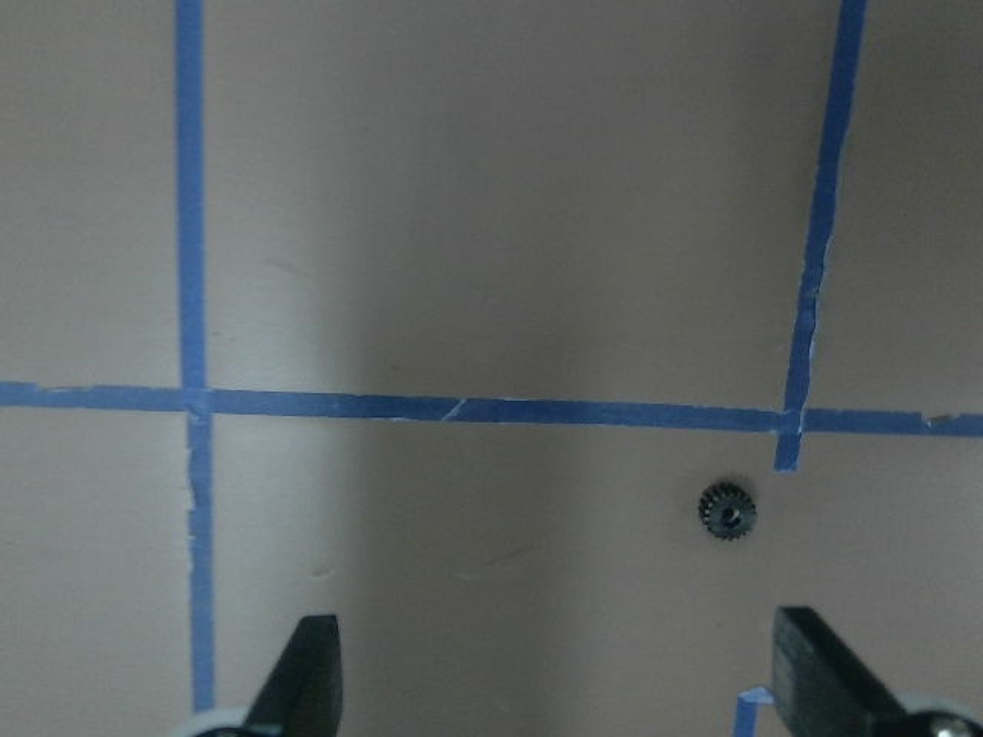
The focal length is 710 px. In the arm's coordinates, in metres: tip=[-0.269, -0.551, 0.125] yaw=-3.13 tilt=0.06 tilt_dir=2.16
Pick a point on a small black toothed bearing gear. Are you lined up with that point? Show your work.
Small black toothed bearing gear: at (728, 513)
Spot straight below the gripper: (517, 457)
Offset right in the picture ≈ 0.089 m
Offset up in the picture ≈ -0.027 m
Picture right, in the arm's axes = (cos(yaw), sin(yaw)) = (cos(-3.13), sin(-3.13)) = (-1.000, -0.012)
Picture up, in the arm's axes = (-sin(yaw), cos(yaw)) = (0.012, -1.000)
Move = offset right · picture right + offset up · picture up = 0.089 · (-1.000, -0.012) + (-0.027) · (0.012, -1.000) = (-0.089, 0.026) m
New position = tip + move = (-0.269, -0.551) + (-0.089, 0.026) = (-0.358, -0.525) m
Distance to move = √((-0.089)² + 0.026²) = 0.093 m
Lined up (within 0.02 m)? 0.093 ≥ 0.02, so no
